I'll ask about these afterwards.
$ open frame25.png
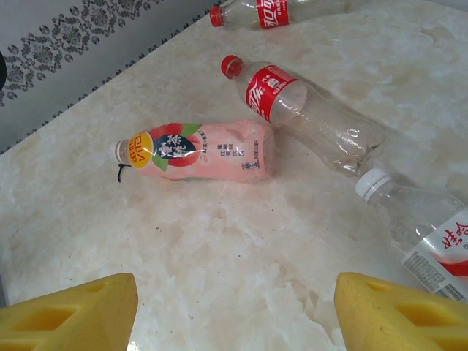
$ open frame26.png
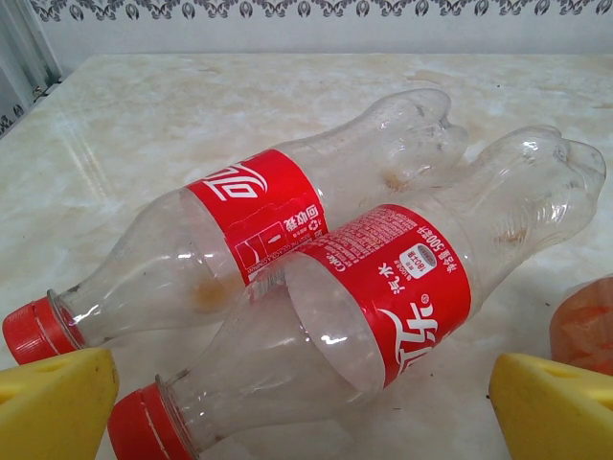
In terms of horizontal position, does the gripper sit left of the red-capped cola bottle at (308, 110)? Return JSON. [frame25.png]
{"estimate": true}
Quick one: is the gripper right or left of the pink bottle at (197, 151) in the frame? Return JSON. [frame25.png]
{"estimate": "right"}
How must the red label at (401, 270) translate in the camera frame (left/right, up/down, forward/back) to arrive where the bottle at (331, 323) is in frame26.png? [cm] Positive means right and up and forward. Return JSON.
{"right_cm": -2.4, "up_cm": -1.7, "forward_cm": -0.4}
